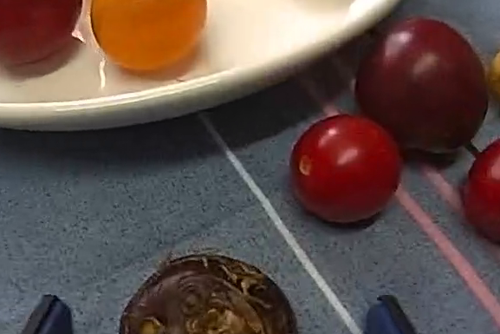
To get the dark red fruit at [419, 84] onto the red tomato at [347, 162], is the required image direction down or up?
down

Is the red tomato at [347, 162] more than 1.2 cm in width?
yes

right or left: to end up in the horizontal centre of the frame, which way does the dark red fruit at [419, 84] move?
left

